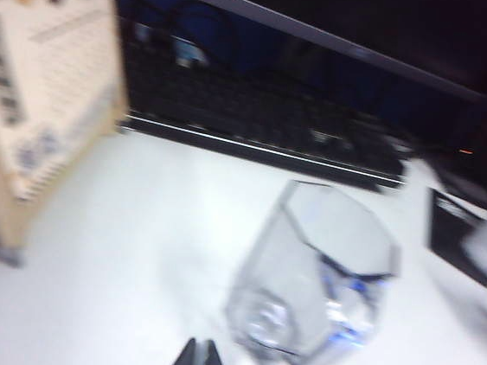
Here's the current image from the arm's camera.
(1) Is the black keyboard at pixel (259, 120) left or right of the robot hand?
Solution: right
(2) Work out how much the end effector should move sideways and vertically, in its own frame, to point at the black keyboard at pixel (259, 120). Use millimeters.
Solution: right: 30, then down: 75
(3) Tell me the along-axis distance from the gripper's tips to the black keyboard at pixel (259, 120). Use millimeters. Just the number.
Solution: 382
